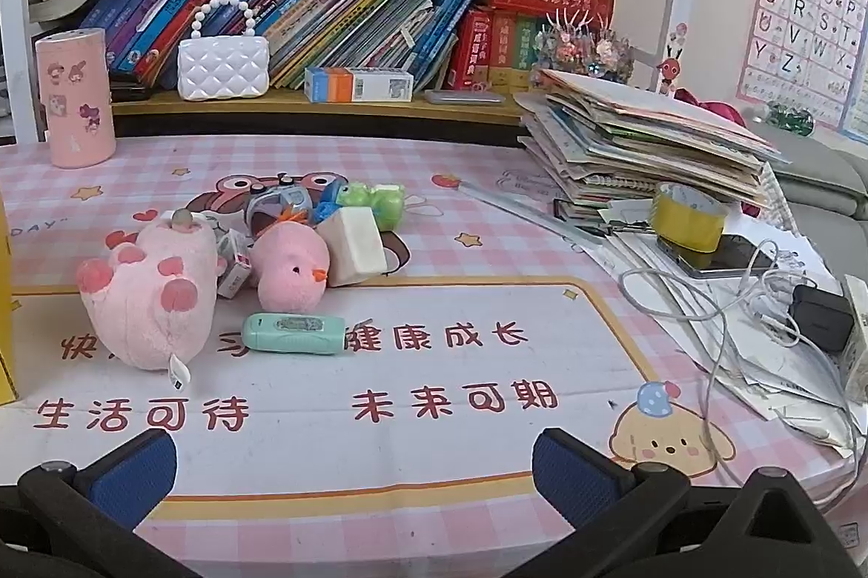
If each had a box made to fit it snugly and you swapped their boxes, which would rattle around loosely, the pink cylinder tin at [75, 100] or the white block at [356, 244]? the white block
One person says the big pink plush at [149, 300] is left of the yellow tape roll in the camera view; another says right. Which word did the correct person use: right or left? left
A mislabeled point sits on the white block at [356, 244] although it was supposed to mark the big pink plush at [149, 300]. Is the mistake an offset to the left or right? right
Would a block dropped immediately to the image-right of the white block at [356, 244] crowd the space between the white block at [356, 244] and the yellow tape roll? yes
If this picture were projected onto a screen, which side would the pink cylinder tin at [75, 100] be on for the audience in front: left or right? left
Would a small pan to the right move the small pink chick plush at [290, 274] closer to the edge of the picture? yes
